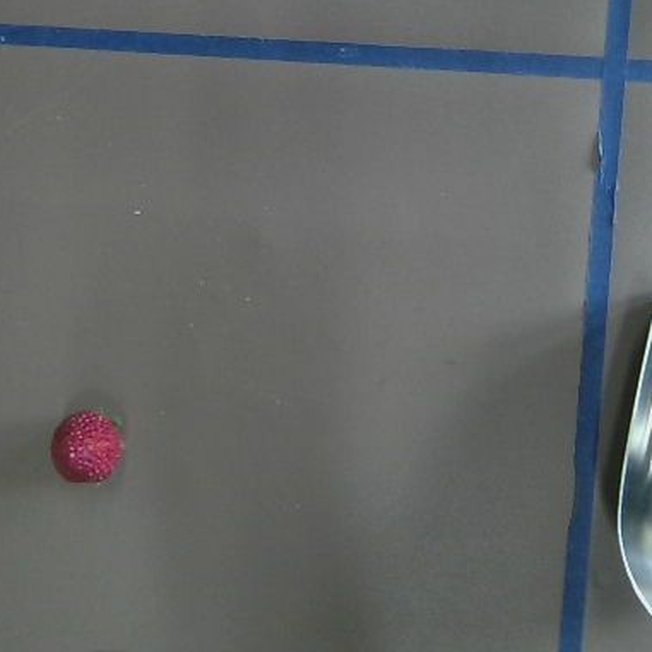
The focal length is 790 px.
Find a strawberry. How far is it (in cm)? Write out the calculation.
Location: (88, 442)
Edge pixels: (52, 446), (124, 446)
Span in the image = 124 - 52 = 72 px
True span: about 3.1 cm
Distance from the camera = focal length * true span / span in the image = 790 * 3.1 / 72 = 34.0 cm
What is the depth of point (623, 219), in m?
0.354
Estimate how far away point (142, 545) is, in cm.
37.0
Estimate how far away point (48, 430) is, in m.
0.375
